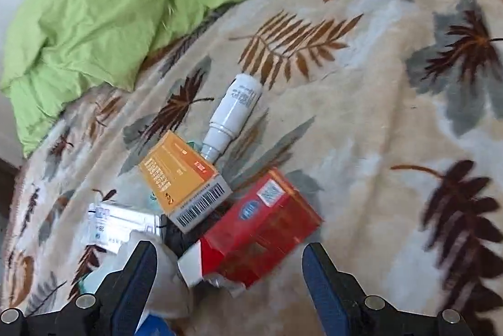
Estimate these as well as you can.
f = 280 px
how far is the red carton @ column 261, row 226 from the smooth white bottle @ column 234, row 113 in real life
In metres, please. Approximately 0.128 m.
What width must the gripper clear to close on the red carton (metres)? Approximately 0.072 m.
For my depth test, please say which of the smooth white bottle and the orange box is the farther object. The smooth white bottle.
